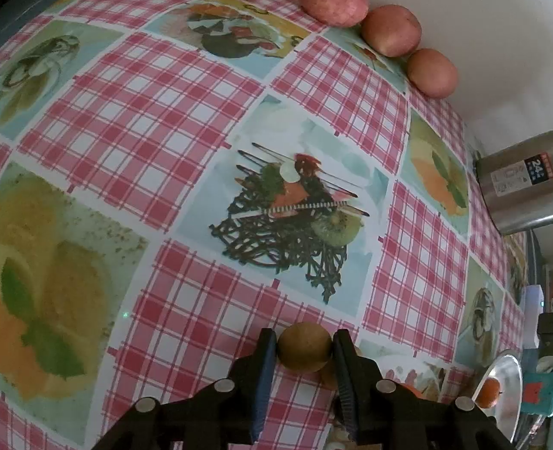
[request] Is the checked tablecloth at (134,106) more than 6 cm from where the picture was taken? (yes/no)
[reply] Yes.
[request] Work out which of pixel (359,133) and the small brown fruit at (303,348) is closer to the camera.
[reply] The small brown fruit at (303,348) is closest.
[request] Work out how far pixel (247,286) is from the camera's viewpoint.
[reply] That's 12.9 cm.
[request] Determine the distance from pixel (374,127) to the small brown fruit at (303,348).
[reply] About 18.3 cm apart.
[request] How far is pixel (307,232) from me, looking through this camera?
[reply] The depth is 15.0 cm.
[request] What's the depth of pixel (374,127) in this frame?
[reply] It's 20.3 cm away.
